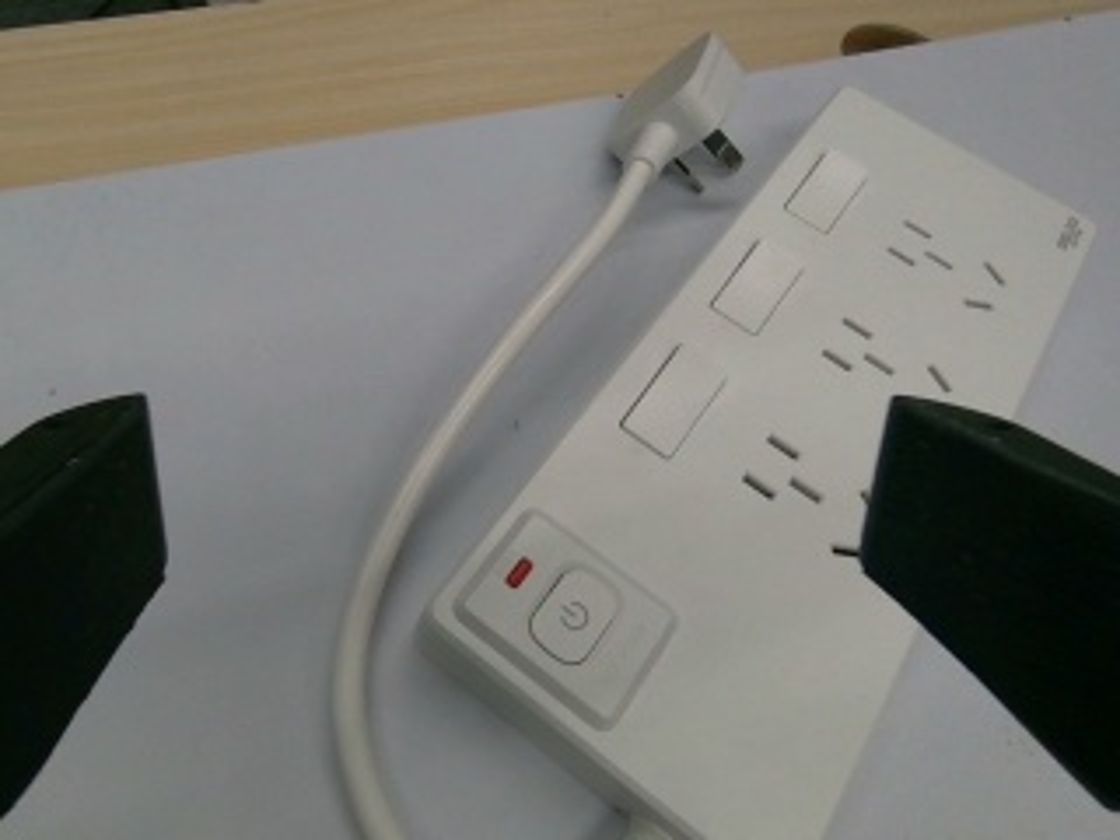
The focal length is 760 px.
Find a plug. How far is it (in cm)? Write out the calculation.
Pixel: (677, 110)
Edge pixels: (650, 77), (730, 170)
Size in pixels = √((730 − 650)² + (170 − 77)²) = 123 px
Physical size ≈ 3.7 cm
Distance = focal length × physical size / size in pixels = 760 × 3.7 / 123 = 22.9 cm
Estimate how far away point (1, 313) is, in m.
0.197
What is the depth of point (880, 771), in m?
0.168
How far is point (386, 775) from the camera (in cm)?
15.8
